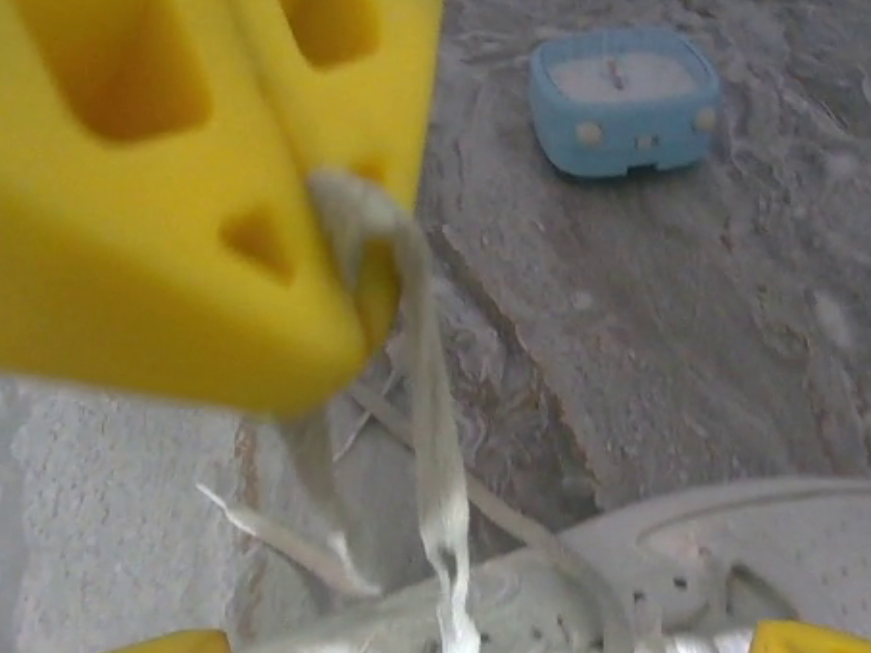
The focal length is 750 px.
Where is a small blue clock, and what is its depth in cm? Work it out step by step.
Pixel: (623, 98)
Edge pixels: (531, 112), (720, 89)
Size in the image = sqrt((720 - 531)**2 + (112 - 89)**2) = 190 px
Actual size ~ 9.5 cm
Depth = focal length * actual size / size in the image = 750 * 9.5 / 190 = 37.5 cm
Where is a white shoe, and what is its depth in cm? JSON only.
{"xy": [850, 556], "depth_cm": 21.9}
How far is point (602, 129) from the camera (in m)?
0.364
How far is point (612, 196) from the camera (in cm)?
39.7
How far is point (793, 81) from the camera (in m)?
0.446
